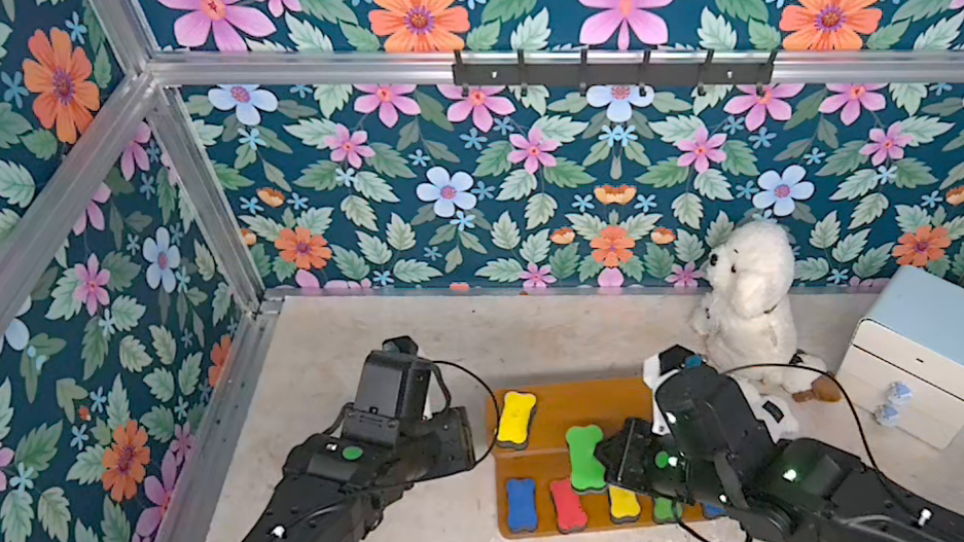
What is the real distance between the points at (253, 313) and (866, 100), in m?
0.993
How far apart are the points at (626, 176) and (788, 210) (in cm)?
26.2
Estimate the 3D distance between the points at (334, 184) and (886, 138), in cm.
79.6
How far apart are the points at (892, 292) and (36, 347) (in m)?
1.023
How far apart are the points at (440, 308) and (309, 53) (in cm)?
42.0
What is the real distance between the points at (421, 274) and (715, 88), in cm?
54.8
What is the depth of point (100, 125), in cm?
86.6
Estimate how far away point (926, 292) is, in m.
1.018
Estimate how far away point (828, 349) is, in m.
1.177
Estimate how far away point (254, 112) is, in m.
1.018
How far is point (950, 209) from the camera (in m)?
1.150
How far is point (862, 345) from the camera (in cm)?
100.6
